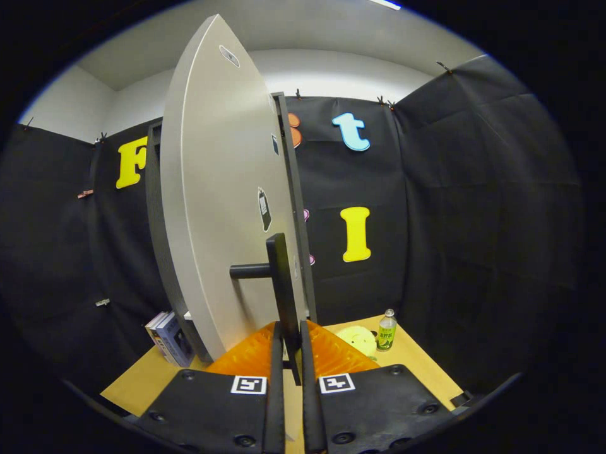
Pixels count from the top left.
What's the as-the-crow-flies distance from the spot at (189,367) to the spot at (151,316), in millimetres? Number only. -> 455
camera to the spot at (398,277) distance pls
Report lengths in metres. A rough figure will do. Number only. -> 1.05
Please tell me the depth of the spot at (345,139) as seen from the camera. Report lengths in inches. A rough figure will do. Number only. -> 38
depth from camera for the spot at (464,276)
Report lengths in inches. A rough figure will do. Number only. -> 27
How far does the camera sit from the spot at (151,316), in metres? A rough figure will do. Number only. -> 0.76
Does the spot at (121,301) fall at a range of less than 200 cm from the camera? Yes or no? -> yes
